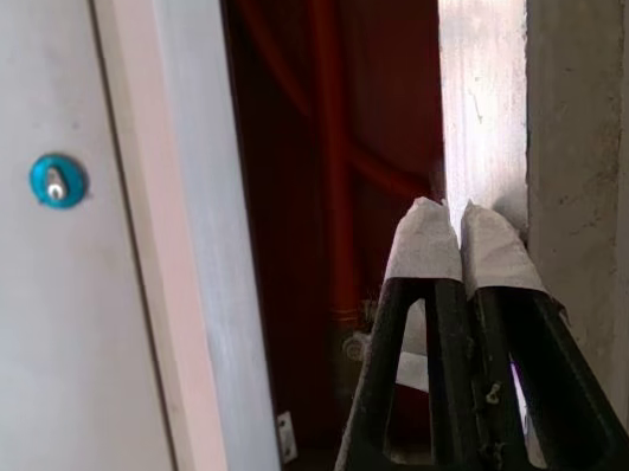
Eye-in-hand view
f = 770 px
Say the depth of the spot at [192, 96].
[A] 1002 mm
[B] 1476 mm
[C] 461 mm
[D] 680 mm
C
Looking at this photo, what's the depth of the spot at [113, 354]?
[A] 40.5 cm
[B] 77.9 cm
B
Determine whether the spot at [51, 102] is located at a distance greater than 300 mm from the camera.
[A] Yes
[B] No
A
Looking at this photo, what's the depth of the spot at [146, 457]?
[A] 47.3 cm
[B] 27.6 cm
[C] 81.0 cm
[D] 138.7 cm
C
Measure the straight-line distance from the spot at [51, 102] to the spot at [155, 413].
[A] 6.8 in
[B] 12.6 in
B
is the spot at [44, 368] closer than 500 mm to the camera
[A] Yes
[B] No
B
